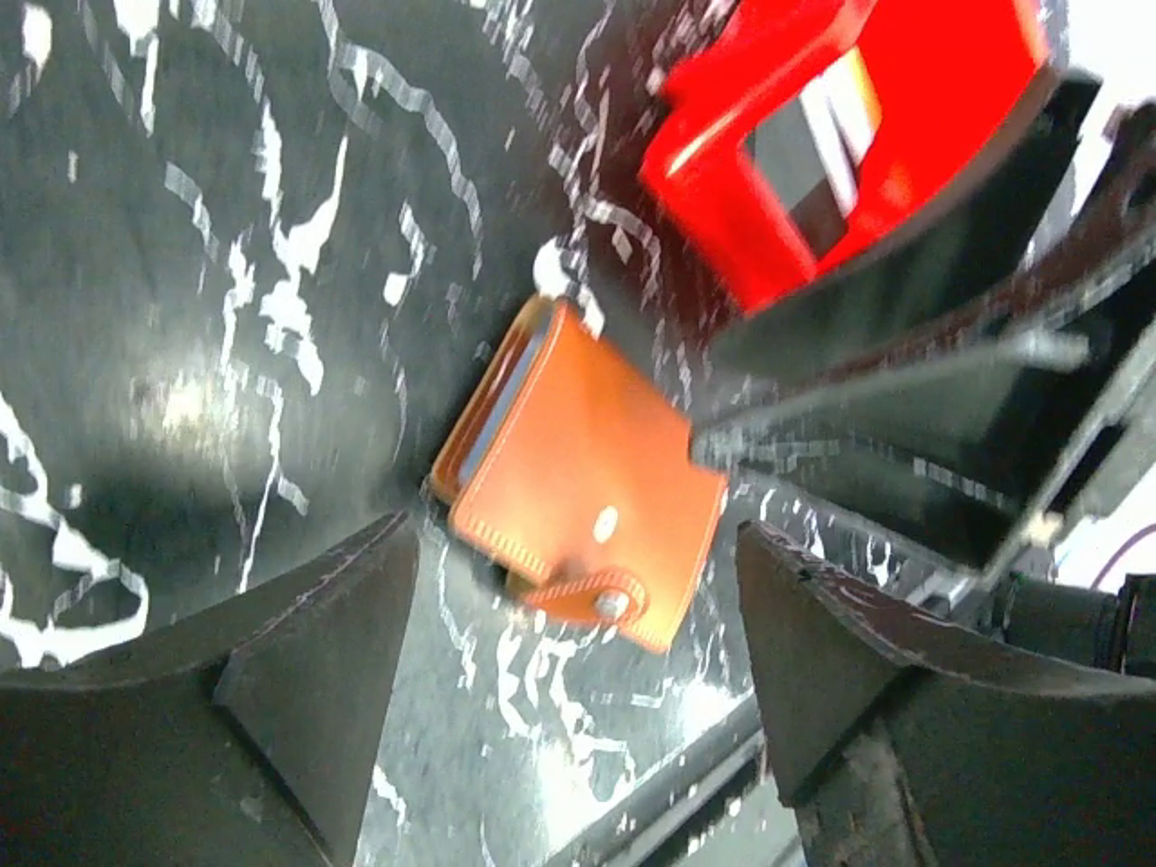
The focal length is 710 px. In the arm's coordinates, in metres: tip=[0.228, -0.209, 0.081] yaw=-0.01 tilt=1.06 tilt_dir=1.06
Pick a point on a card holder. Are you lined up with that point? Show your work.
Card holder: at (568, 477)
Spot straight below the gripper: (452, 512)
Error right in the picture ≈ 0.039 m
Error up in the picture ≈ 0.008 m
Picture right, in the arm's axes = (cos(yaw), sin(yaw)) = (cos(-0.01), sin(-0.01)) = (1.000, -0.010)
Picture up, in the arm's axes = (-sin(yaw), cos(yaw)) = (0.010, 1.000)
Move = error right × picture right + error up × picture up = 0.039 × (1.000, -0.010) + 0.008 × (0.010, 1.000) = (0.039, 0.008) m
New position = tip + move = (0.228, -0.209) + (0.039, 0.008) = (0.267, -0.201) m
Distance to move = √(0.039² + 0.008²) = 0.040 m
Lined up (within 0.02 m)? 0.040 ≥ 0.02, so no
